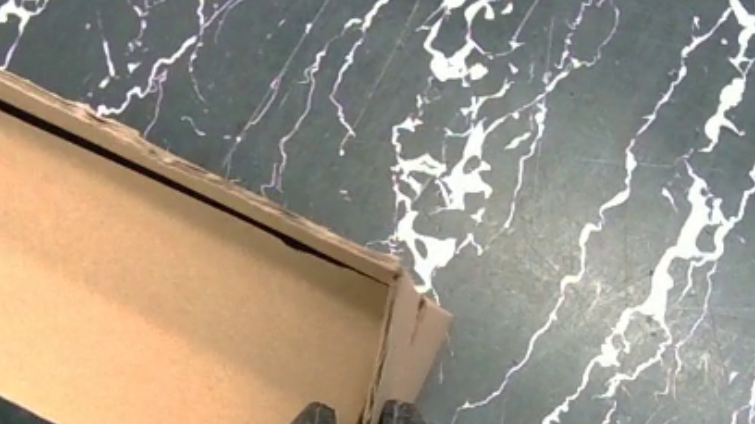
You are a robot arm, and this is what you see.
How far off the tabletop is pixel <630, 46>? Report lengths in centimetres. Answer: Its height is 0.0 cm.
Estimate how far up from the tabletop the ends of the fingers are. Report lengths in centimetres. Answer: I'd estimate 20.7 cm.
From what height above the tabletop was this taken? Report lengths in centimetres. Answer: It's 35.5 cm up.
